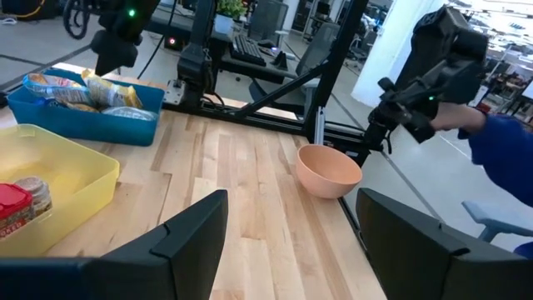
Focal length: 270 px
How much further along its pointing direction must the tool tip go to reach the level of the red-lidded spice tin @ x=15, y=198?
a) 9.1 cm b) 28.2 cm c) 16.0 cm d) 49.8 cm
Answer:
c
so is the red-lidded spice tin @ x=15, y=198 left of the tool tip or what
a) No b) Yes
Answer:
b
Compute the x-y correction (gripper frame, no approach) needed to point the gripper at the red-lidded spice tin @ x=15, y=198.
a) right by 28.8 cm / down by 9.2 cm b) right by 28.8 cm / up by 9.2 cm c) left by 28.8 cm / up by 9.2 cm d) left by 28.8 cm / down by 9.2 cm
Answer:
d
